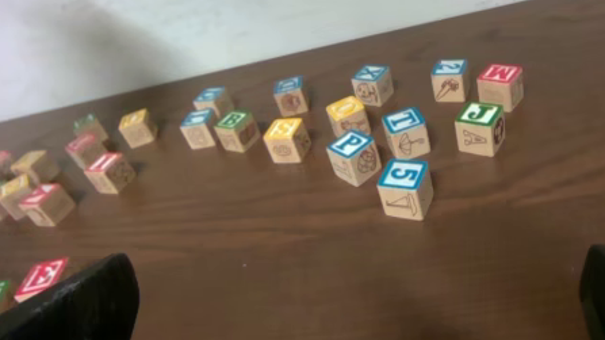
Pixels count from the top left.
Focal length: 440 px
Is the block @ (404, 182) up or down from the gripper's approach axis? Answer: down
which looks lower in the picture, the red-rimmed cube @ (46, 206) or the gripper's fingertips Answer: the gripper's fingertips
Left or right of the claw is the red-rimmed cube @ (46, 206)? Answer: left
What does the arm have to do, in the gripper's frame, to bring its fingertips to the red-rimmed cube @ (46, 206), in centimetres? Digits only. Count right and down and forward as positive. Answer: (-29.0, 16.5, 27.2)
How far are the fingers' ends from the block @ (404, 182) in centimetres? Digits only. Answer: 21.1
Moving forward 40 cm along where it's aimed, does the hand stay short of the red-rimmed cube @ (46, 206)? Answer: no
